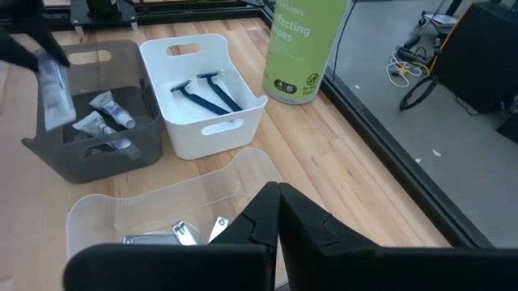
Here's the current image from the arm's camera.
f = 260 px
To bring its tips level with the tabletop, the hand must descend 214 mm.
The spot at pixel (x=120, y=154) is 43 mm above the tabletop.
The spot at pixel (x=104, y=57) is 55 mm above the tabletop.
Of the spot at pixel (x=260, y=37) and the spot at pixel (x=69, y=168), the spot at pixel (x=69, y=168) is higher.
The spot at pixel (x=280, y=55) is 86 mm above the tabletop.
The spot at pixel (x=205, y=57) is 44 mm above the tabletop.
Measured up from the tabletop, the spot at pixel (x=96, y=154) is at 54 mm.
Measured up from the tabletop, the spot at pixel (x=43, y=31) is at 157 mm.
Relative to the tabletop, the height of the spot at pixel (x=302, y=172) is 0 mm.
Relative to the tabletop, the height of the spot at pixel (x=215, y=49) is 58 mm.
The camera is 307 mm above the tabletop.
